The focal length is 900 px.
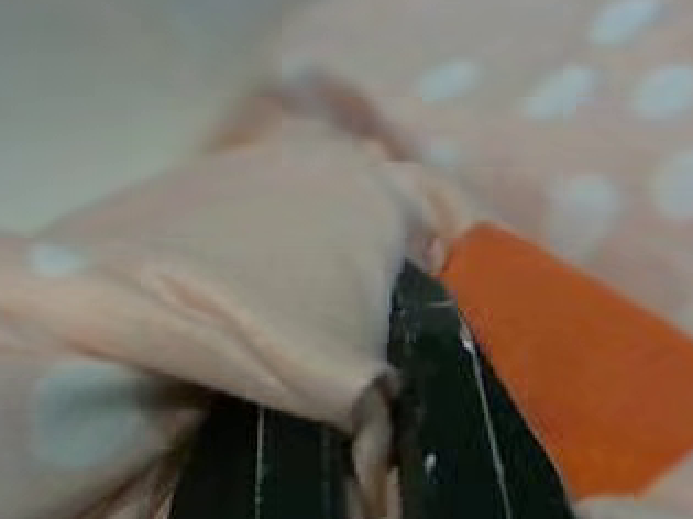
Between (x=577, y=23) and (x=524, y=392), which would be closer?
(x=524, y=392)

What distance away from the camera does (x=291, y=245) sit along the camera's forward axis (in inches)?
3.69

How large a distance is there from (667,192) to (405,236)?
3.5cm

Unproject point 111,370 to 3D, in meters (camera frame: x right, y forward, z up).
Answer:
(-0.020, 0.076, -0.009)

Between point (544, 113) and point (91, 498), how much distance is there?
9.1cm

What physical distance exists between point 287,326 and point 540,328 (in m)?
0.036

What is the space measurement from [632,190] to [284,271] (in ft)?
0.184

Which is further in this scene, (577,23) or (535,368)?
(577,23)

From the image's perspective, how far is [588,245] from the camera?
0.388ft

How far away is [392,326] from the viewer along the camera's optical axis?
88 millimetres

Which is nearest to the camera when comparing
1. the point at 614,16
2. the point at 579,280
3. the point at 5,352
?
the point at 5,352

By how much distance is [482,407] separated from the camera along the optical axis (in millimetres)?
78

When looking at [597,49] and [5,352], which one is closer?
[5,352]

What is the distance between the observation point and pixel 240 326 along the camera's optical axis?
0.076 metres

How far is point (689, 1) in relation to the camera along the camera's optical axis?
136 millimetres

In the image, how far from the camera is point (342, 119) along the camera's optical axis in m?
0.162

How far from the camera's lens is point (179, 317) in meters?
0.076

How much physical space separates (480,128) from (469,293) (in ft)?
0.128

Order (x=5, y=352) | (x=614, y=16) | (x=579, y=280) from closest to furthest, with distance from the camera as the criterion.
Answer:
(x=5, y=352) → (x=579, y=280) → (x=614, y=16)

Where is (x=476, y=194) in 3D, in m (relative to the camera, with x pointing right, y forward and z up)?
(0.018, 0.128, 0.009)

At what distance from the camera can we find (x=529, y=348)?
0.099 m

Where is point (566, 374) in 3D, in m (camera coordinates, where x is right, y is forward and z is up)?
(0.023, 0.095, -0.012)

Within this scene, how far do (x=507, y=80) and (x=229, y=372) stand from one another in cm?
8.9
